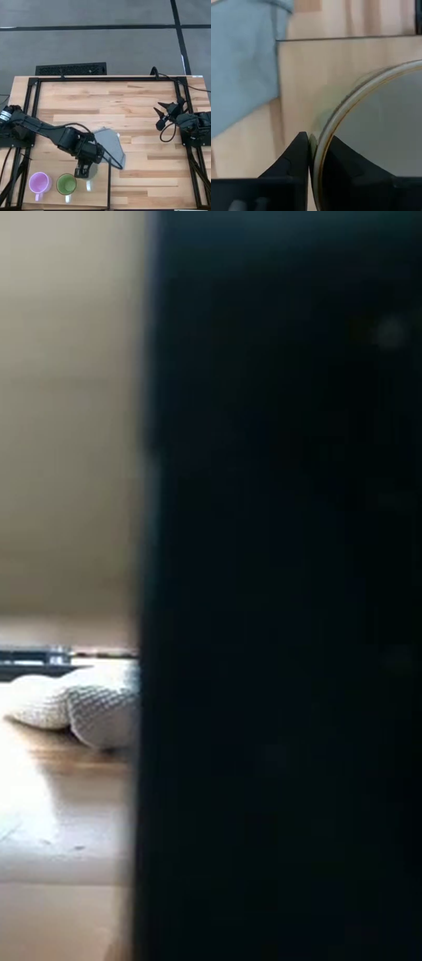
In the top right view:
**The gripper needs to line up with the cream-white mug at (399, 134); what side-to-side move does that take, in meters? Format: JSON Use signs: + is right.**
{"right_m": 0.054}

**Tell me the along-axis distance from the gripper's tips to the cream-white mug at (399, 134). Measure in meters. Format: JSON**
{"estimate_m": 0.008}

